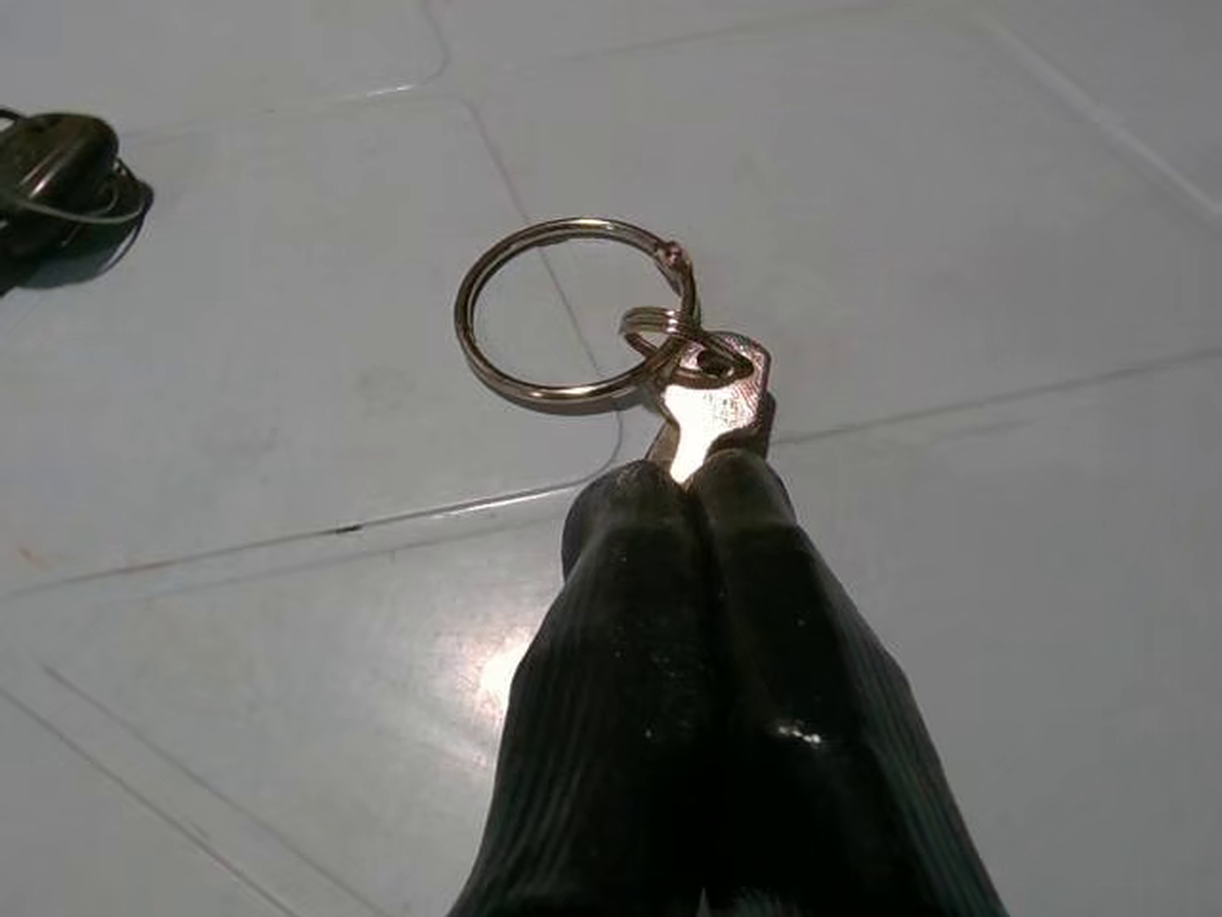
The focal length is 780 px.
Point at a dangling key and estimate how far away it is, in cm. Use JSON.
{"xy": [711, 419], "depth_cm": 12.5}
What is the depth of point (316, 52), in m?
0.19
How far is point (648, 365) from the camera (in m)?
0.13
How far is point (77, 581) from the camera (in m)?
0.12
